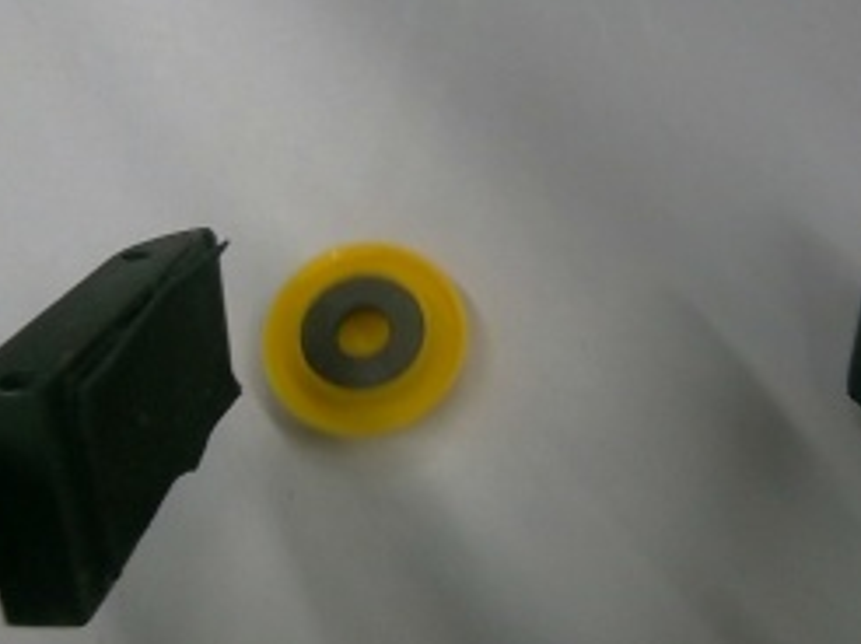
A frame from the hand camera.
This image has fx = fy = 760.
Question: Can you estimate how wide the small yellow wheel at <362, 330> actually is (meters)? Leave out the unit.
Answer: 0.030

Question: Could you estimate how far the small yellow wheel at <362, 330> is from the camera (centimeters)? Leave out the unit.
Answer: 11.6

